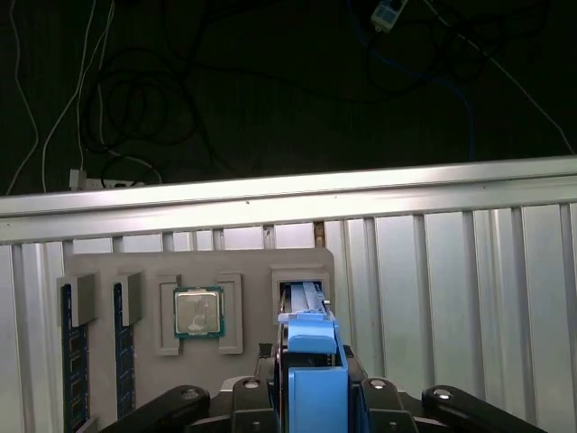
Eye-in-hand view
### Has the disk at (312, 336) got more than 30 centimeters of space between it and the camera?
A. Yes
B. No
B.

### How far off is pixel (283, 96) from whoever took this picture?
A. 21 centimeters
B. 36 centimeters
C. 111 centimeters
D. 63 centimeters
C.

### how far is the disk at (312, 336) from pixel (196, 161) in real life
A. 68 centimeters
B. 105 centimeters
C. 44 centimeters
B.

